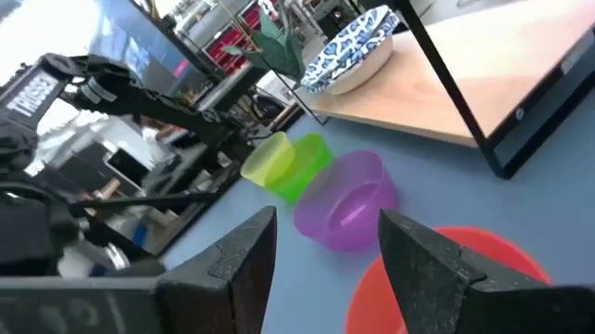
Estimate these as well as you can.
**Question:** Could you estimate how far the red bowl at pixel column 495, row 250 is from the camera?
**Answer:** The depth is 6.8 in.

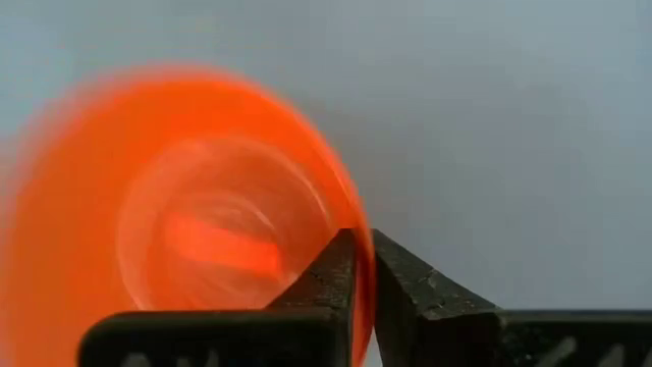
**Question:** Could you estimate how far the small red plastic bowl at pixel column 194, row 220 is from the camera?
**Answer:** The depth is 5.3 in.

